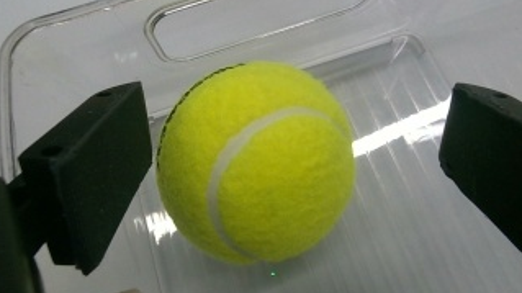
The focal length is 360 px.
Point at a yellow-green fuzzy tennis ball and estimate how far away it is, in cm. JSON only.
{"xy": [254, 159], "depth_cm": 9.1}
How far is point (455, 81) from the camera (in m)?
0.17
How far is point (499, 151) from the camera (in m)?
0.08
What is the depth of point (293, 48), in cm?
17.5
